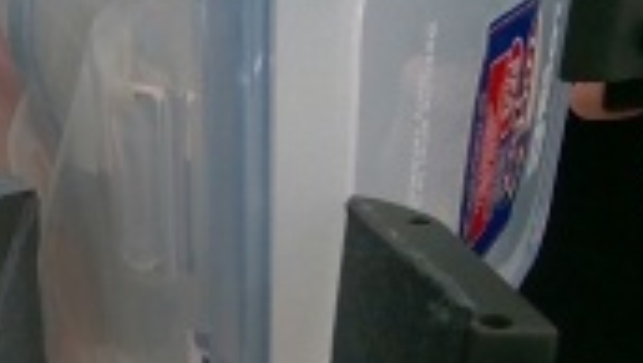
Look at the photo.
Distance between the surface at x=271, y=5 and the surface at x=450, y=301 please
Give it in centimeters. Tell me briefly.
approx 4.3 cm
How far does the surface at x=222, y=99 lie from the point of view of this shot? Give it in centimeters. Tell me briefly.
10.5 cm, roughly.
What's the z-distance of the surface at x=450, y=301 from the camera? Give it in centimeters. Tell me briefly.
About 9.1 cm from the camera.
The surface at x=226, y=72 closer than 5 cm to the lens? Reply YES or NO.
NO.
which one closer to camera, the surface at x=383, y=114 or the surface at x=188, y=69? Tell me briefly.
Should be the surface at x=188, y=69.
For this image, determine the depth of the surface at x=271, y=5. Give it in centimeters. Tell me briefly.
Roughly 10.6 cm from the viewpoint.
